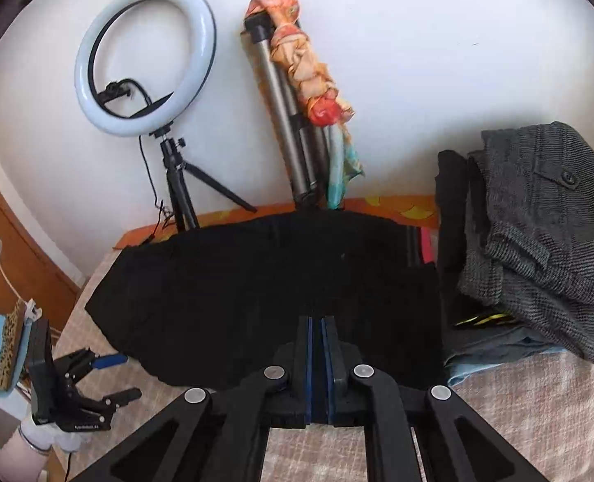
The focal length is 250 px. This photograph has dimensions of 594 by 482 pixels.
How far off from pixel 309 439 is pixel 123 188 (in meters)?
0.666

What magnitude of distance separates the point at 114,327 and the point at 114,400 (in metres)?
0.183

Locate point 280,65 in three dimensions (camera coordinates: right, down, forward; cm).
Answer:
(-1.9, -18.3, 21.9)

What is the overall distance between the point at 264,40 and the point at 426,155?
0.836 feet

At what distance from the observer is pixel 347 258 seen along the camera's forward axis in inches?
11.62

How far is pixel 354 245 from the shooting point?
0.963 feet

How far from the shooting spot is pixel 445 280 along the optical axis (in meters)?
0.195

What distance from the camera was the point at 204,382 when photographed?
8.95 inches

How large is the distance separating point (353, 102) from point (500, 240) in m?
0.246

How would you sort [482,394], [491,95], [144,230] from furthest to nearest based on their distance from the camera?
[144,230] → [491,95] → [482,394]

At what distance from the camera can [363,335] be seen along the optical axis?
8.86 inches

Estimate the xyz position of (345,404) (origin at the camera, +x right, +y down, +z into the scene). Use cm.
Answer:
(1.4, 4.8, 6.3)

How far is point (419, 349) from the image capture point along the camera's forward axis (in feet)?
0.631

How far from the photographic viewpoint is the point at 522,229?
0.140m

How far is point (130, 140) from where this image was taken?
41.8 centimetres

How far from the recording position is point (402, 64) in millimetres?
232

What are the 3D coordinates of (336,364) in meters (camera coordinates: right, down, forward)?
(0.013, 0.040, 0.076)

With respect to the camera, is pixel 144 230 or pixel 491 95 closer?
pixel 491 95

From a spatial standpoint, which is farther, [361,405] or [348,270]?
[348,270]

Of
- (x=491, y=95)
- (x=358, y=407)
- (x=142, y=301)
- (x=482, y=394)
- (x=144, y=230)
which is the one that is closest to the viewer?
(x=358, y=407)

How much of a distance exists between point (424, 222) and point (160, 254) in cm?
45.8

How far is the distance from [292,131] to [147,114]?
0.218 meters

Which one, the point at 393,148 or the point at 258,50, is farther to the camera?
the point at 393,148
